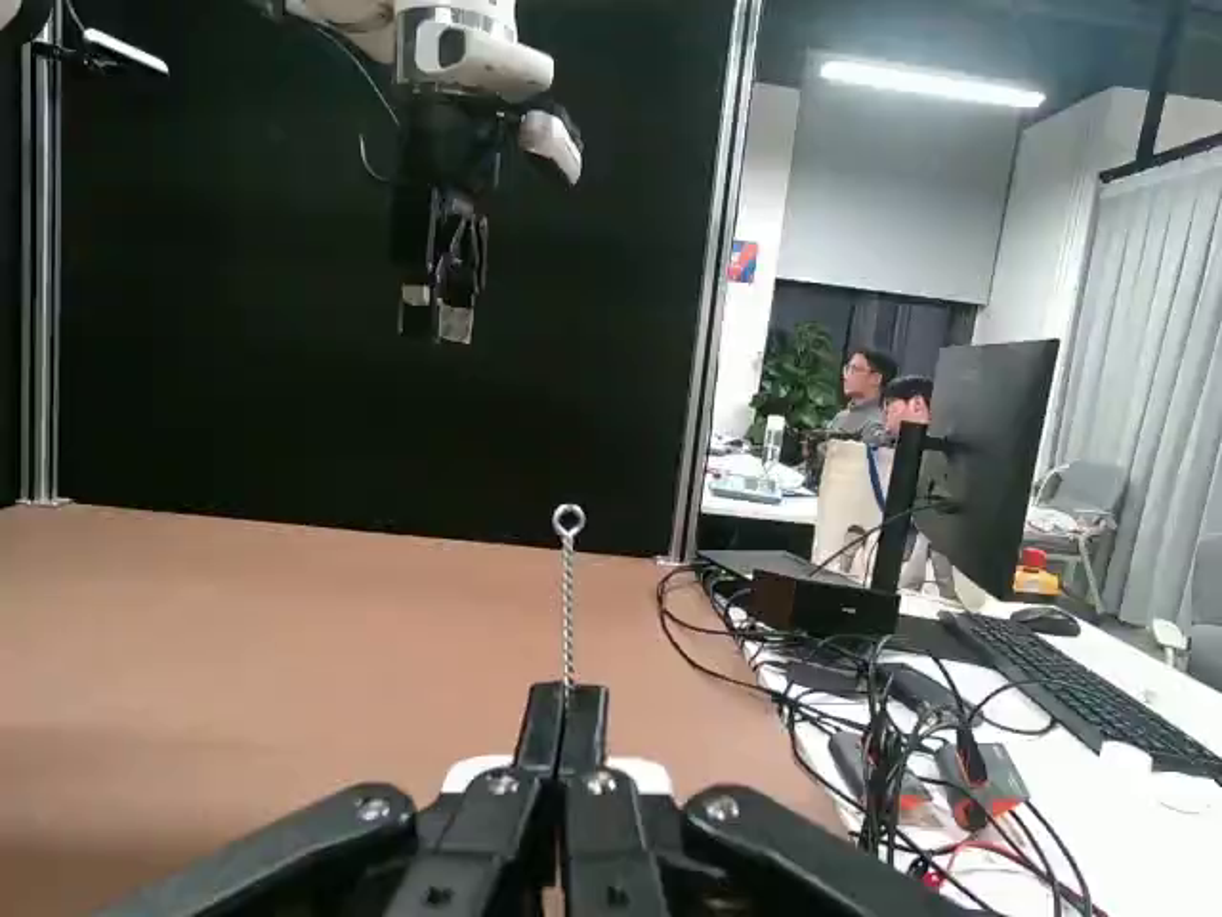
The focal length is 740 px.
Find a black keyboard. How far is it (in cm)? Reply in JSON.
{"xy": [1083, 702], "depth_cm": 89.8}
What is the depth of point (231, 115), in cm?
123.3
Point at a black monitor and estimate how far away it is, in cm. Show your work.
Pixel: (990, 390)
Edges: (957, 567), (1000, 344)
Size in the image = sqrt((1000 - 957)**2 + (567 - 344)**2) = 227 px
Actual size ~ 31.5 cm
Distance = focal length * actual size / size in the image = 740 * 31.5 / 227 = 102.7 cm
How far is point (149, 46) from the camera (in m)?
1.211
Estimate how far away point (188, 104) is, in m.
1.228
